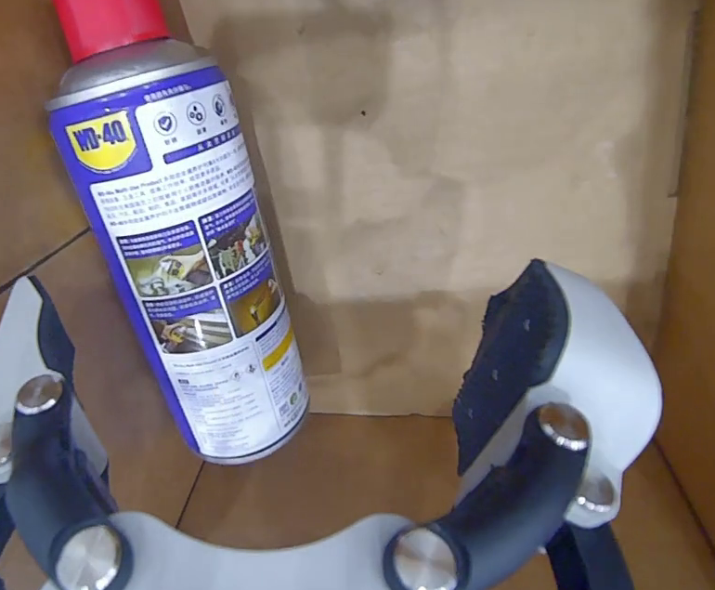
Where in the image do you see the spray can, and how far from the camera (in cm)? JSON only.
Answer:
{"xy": [183, 247], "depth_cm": 13.9}

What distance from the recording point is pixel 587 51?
6.08 inches

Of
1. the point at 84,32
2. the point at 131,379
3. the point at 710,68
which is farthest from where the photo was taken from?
the point at 131,379

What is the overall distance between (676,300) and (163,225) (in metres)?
0.200

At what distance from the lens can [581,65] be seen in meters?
0.157

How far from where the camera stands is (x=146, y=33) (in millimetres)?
123

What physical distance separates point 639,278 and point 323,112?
14.8 centimetres

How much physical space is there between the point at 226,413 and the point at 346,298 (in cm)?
7.8

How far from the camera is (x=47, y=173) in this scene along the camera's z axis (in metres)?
0.136

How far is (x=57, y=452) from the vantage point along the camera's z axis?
71 mm

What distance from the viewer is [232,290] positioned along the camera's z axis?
155 millimetres

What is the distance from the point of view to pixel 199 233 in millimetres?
140

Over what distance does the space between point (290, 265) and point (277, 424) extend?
72 mm

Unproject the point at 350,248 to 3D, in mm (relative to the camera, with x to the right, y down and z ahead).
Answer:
(-3, -21, 203)

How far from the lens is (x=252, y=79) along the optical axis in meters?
0.166

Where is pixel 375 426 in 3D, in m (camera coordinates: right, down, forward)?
(0.009, 0.071, 0.252)

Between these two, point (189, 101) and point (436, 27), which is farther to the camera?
point (436, 27)

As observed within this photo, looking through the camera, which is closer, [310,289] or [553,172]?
[553,172]
